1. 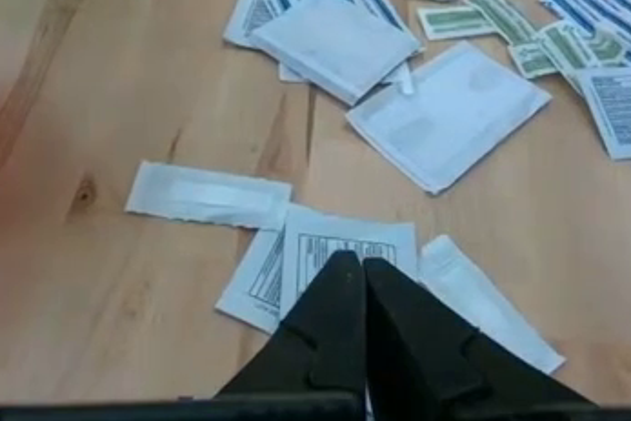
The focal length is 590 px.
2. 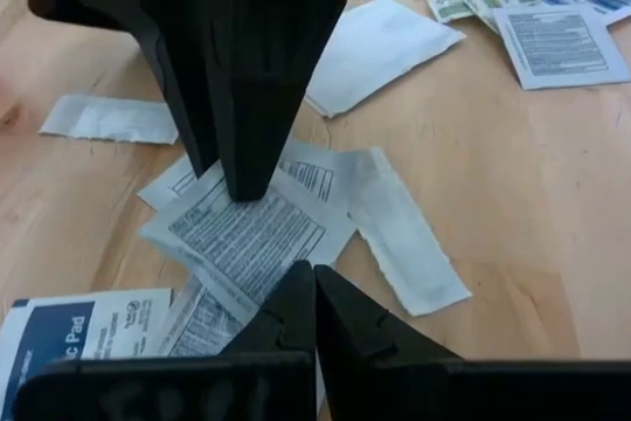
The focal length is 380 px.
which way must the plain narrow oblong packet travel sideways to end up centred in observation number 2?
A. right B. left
B.
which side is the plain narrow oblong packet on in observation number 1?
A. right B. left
B.
